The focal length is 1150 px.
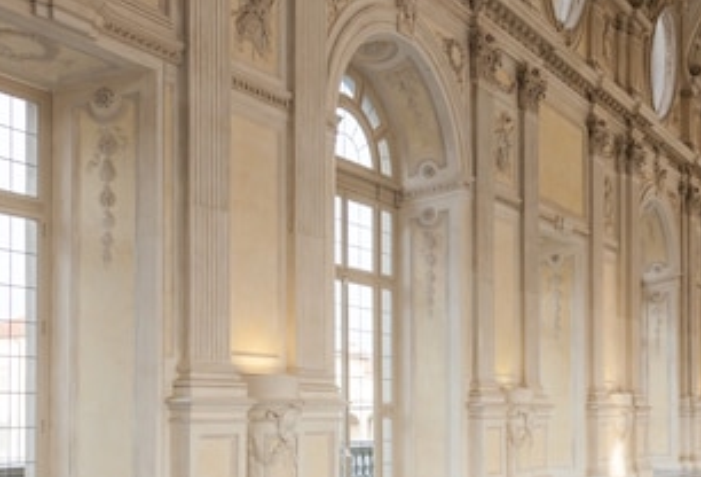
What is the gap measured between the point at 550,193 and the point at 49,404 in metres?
8.99

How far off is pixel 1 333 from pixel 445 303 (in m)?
6.07

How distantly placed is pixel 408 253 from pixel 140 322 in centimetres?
539

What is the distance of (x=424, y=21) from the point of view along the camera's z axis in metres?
13.5

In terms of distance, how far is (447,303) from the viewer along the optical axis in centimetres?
1395

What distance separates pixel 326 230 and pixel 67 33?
3334 mm

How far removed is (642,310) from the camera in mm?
22525

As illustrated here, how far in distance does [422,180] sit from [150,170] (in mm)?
5258

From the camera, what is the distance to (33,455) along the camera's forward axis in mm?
9416

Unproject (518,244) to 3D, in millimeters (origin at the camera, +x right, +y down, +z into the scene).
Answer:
(2265, 73, 15381)

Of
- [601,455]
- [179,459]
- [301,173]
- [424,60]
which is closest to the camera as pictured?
[179,459]

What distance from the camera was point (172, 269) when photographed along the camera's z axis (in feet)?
31.2

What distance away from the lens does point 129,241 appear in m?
9.57

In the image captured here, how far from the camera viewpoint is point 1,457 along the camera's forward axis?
9.13 m

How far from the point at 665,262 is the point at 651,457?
4.45 m

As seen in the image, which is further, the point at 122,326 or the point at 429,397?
the point at 429,397

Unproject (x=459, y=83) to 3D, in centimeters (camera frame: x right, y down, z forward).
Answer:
(134, -189, 1416)

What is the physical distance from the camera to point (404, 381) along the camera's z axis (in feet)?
46.1

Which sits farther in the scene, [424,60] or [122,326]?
[424,60]

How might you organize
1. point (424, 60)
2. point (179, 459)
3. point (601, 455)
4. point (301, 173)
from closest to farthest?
point (179, 459) < point (301, 173) < point (424, 60) < point (601, 455)

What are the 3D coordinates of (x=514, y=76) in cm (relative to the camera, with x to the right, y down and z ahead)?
(224, -220, 1568)

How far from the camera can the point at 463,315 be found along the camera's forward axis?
45.4 feet

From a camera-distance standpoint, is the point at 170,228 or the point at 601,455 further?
the point at 601,455
